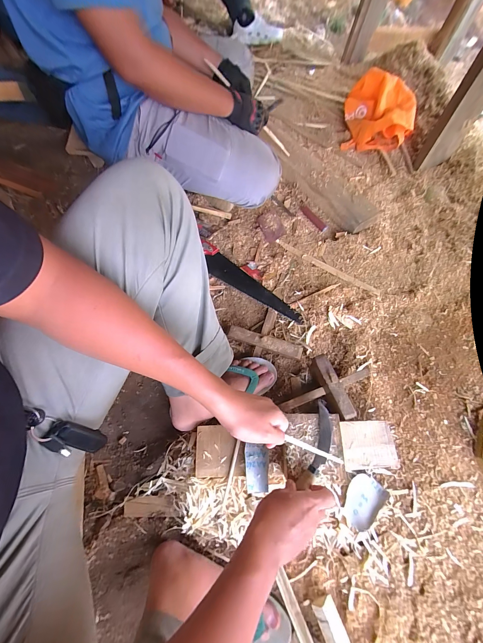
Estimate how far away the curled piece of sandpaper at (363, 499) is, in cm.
51.4
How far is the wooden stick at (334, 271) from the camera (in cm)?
77.6
